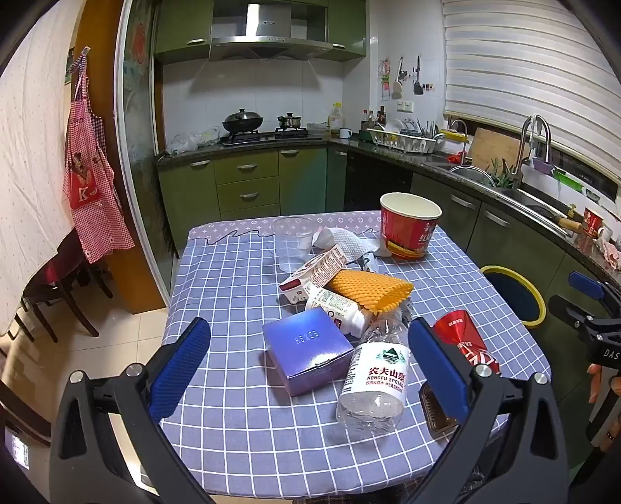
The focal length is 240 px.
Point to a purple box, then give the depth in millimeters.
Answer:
[306,351], 230 millimeters

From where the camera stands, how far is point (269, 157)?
5.146ft

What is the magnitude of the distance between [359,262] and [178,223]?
1.52m

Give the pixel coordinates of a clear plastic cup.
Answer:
(293, 242)

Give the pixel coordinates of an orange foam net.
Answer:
[368,290]

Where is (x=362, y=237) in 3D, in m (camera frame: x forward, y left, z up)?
(0.532, -0.123, 0.037)

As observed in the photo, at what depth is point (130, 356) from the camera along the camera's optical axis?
903mm

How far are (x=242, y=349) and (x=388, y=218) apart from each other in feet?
1.12

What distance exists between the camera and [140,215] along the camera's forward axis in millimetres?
921

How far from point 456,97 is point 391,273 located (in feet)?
5.09

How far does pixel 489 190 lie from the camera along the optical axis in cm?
71.6

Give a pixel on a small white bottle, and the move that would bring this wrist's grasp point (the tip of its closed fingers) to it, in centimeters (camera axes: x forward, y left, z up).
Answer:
(337, 310), offset (16.1, -3.7, -3.6)

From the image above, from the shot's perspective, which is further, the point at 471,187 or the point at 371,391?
the point at 471,187

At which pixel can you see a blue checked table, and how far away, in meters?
(233, 279), 0.407 meters

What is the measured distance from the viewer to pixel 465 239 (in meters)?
0.84

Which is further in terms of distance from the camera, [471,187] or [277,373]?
[471,187]

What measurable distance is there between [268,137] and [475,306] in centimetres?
171.5

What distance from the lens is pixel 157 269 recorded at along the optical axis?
1086 millimetres

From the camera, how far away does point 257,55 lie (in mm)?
1402

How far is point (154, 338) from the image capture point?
103.0 centimetres

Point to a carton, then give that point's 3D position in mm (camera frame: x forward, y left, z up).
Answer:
(314, 271), at (347, -9, -26)

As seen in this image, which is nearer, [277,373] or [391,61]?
[277,373]

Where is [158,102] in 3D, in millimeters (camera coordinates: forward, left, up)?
(1293, 1157, 1168)
